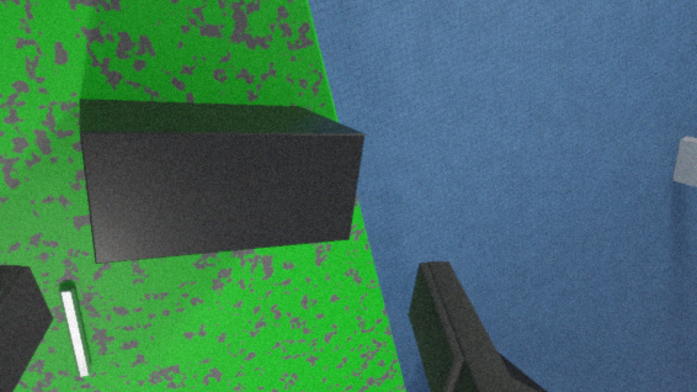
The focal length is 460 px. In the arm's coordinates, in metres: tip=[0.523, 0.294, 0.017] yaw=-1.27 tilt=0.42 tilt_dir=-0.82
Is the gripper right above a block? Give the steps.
Block: at (214, 178)
Where the gripper would land: (182, 203)
Error right in the image: about 0.012 m
Error up in the image: about 0.008 m
Image right, in the arm's axes = (cos(yaw), sin(yaw)) = (cos(-1.27), sin(-1.27)) = (0.296, -0.955)
Image up, in the arm's axes = (-sin(yaw), cos(yaw)) = (0.955, 0.296)
Move = error right * image right + error up * image up = 0.012 * (0.296, -0.955) + 0.008 * (0.955, 0.296) = (0.011, -0.009) m
Target = tip + move = (0.523, 0.294) + (0.011, -0.009) = (0.534, 0.285) m
Distance to move = sqrt(0.011^2 + (-0.009)^2) = 0.014 m
Lined up (within 0.02 m)? 0.014 < 0.02, so yes
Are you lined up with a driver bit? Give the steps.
Driver bit: at (75, 329)
Where the gripper would land: (182, 203)
Error right in the image: about -0.051 m
Error up in the image: about -0.080 m
Image right, in the arm's axes = (cos(yaw), sin(yaw)) = (cos(-1.27), sin(-1.27)) = (0.296, -0.955)
Image up, in the arm's axes = (-sin(yaw), cos(yaw)) = (0.955, 0.296)
Move = error right * image right + error up * image up = -0.051 * (0.296, -0.955) + (-0.080) * (0.955, 0.296) = (-0.091, 0.025) m
Target = tip + move = (0.523, 0.294) + (-0.091, 0.025) = (0.432, 0.319) m
Distance to move = sqrt((-0.091)^2 + 0.025^2) = 0.094 m
Lined up (within 0.02 m)? 0.094 >= 0.02, so no
